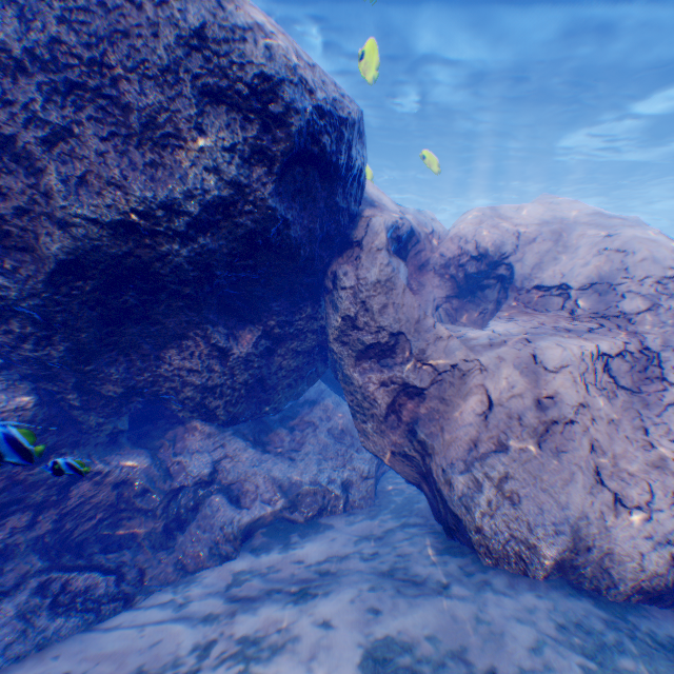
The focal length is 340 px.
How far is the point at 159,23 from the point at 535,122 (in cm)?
1831

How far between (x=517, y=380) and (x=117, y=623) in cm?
554

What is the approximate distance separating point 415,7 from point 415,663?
14.5 metres

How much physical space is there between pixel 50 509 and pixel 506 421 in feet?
20.3

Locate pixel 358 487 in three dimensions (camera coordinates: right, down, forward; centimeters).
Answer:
(40, 280, 629)

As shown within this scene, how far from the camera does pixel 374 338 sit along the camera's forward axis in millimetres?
5160

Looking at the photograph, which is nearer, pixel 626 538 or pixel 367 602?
pixel 367 602

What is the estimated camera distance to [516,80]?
12.9 meters

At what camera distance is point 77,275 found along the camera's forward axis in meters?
3.42

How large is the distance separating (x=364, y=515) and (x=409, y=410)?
83.7 inches

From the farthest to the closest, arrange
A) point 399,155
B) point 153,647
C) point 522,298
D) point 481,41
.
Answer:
point 399,155 → point 481,41 → point 522,298 → point 153,647

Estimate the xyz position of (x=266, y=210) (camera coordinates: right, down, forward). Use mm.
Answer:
(-788, -1428, 3791)

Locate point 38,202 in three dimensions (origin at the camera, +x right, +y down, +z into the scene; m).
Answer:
(-2.73, -1.23, 3.08)

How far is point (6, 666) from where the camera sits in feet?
11.0

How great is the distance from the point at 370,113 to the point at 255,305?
15888 mm

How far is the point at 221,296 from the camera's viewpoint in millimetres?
4734

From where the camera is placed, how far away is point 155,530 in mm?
5457

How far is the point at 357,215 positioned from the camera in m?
5.34

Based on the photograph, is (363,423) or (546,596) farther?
(363,423)

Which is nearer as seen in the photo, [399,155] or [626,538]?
[626,538]

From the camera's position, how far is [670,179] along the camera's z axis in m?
20.6

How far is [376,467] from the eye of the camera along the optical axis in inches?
286

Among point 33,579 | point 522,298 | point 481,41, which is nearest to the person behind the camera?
point 33,579
